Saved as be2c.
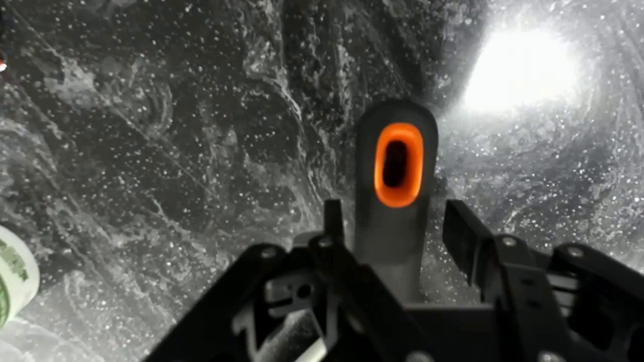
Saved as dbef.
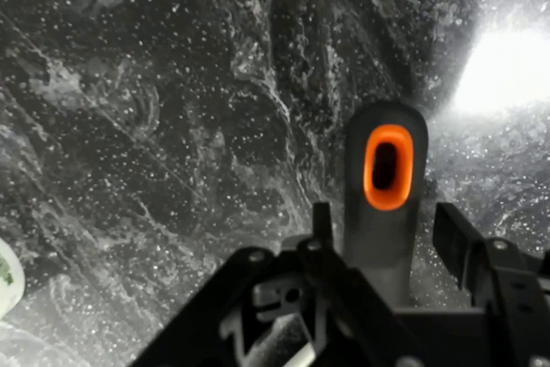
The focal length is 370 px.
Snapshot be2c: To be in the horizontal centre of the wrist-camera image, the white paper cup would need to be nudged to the right.
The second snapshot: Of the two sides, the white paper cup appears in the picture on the left.
